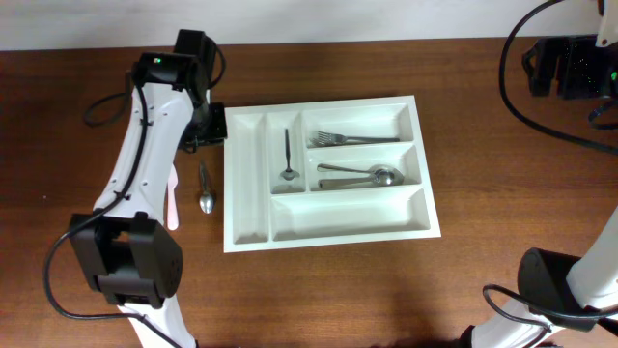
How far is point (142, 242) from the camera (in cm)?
45.3
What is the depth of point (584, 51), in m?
0.475
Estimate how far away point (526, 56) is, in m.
0.556
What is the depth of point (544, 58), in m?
0.496
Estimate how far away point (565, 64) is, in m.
0.481
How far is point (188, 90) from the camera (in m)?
0.559
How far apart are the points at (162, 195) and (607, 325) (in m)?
0.509
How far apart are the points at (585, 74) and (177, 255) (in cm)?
50.6
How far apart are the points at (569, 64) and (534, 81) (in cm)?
4.1
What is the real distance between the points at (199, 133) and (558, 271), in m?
0.534
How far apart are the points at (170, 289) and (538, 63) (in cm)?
49.4
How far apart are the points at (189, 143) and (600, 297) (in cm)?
58.9
